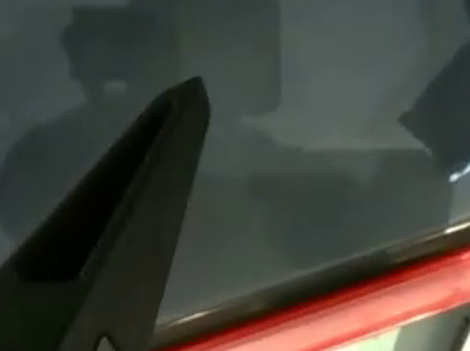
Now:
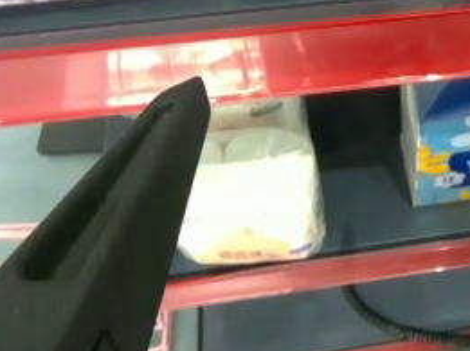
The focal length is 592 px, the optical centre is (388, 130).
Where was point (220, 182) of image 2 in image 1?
hidden
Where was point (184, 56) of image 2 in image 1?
out of view
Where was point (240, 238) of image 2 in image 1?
hidden
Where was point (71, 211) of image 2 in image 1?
on the gripper
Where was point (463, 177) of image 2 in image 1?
hidden
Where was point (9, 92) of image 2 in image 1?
out of view
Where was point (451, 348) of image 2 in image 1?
hidden
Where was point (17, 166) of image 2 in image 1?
out of view
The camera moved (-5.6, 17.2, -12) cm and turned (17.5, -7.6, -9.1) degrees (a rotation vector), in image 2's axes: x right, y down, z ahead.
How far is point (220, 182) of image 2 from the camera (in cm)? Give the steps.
Same point in image 1: hidden, so can't triangulate
Estimated depth ≈ 53.9 cm
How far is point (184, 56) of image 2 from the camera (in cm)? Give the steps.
Same point in image 1: out of view, so can't triangulate
Estimated depth ≈ 28.9 cm
